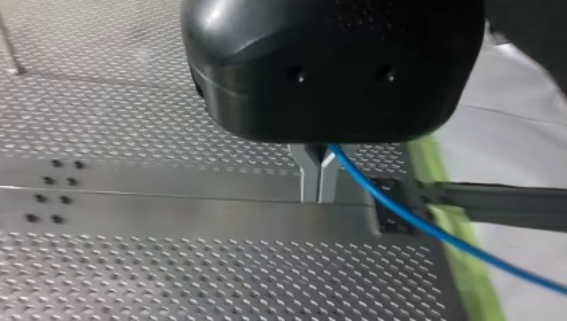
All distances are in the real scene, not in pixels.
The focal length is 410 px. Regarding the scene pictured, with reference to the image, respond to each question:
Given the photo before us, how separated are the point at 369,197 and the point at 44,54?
23.87 inches

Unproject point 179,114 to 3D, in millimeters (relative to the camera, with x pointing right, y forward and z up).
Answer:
(-175, 658, 95)

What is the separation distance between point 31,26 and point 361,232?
709mm

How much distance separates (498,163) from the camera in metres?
0.689

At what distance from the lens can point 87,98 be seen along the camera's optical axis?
65.3 cm

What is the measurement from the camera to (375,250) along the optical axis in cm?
54.1

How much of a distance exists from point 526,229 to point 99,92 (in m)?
0.694

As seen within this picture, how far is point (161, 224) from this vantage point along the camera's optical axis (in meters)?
0.523

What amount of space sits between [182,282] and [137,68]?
0.419 m

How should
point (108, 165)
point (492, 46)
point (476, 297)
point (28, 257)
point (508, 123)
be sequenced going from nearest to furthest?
point (28, 257)
point (476, 297)
point (108, 165)
point (508, 123)
point (492, 46)

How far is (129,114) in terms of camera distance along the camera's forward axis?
0.643 metres

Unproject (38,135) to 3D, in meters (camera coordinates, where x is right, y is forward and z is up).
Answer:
(-0.362, 0.590, 0.054)

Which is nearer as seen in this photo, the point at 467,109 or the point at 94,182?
the point at 94,182

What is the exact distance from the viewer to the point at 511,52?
97.2cm

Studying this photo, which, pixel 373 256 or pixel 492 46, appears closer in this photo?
pixel 373 256

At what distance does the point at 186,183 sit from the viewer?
569mm

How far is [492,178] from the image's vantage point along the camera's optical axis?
66.3 cm
